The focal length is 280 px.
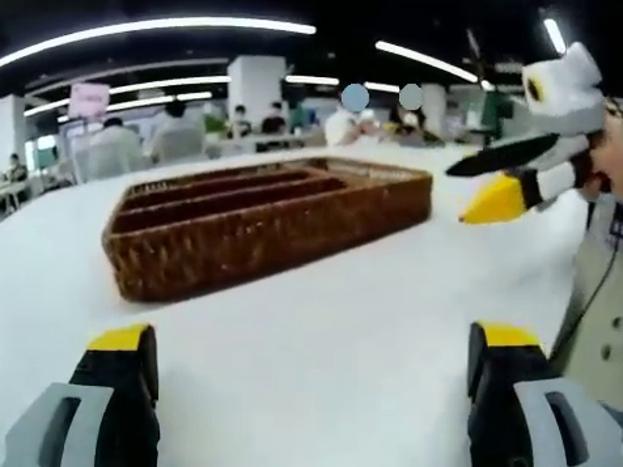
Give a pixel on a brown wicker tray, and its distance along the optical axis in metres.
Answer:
(248, 249), 0.204 metres

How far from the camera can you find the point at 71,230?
30.8 centimetres

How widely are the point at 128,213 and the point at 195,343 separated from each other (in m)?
0.152

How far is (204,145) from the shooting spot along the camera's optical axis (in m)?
2.196

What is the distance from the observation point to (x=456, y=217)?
317 millimetres

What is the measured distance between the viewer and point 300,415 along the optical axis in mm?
100

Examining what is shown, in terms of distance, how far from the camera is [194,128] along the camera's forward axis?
2.095 m

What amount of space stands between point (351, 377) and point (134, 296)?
15.7 cm

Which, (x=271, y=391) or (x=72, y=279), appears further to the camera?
(x=72, y=279)

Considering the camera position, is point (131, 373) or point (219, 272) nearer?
point (131, 373)

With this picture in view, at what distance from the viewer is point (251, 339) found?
0.147m

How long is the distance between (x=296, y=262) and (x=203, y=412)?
0.150m

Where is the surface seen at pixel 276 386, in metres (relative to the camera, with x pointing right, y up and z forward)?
(-0.015, -0.072, 0.116)

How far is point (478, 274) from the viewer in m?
0.194

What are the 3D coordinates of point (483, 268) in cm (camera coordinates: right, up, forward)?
(14.5, -3.2, 20.0)

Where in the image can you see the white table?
(12, 281)

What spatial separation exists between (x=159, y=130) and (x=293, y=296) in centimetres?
233.9

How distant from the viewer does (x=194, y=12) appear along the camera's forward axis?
2.261m

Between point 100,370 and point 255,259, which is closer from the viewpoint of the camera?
point 100,370
